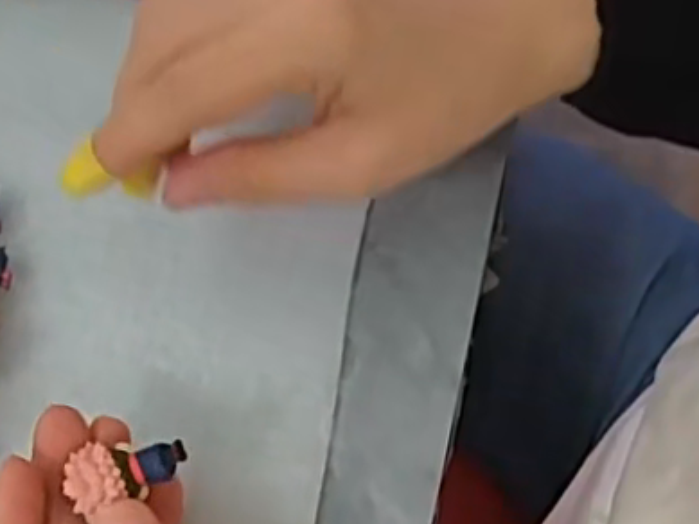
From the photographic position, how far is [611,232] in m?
0.552

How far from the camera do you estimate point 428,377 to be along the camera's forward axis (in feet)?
1.103

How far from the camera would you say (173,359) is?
1.064 feet

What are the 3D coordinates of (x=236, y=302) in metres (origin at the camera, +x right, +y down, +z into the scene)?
(-0.037, 0.013, 0.337)

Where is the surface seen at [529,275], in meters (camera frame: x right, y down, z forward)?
(0.088, 0.007, 0.536)

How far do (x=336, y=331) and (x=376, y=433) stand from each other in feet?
0.113

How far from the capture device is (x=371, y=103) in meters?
0.275

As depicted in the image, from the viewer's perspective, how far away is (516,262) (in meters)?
0.540

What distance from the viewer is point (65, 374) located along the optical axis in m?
0.319

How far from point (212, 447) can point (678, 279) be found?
30.1 cm

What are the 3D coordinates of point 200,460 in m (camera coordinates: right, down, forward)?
(-0.045, 0.060, 0.316)

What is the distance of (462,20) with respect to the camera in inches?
11.08

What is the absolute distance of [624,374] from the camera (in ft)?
1.700

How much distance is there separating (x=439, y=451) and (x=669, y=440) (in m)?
0.072

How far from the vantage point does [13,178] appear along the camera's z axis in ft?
1.121

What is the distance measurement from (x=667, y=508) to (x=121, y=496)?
168mm
